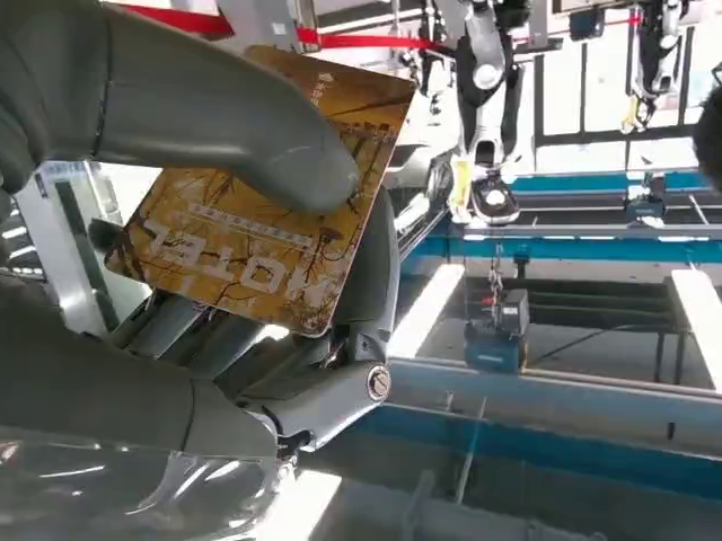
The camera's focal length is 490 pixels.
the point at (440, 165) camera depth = 5.3 meters
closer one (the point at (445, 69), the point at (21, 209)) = the point at (21, 209)
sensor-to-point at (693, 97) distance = 6.7 meters
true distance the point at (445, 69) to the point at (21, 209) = 5.3 meters
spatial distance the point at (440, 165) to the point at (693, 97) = 4.2 meters
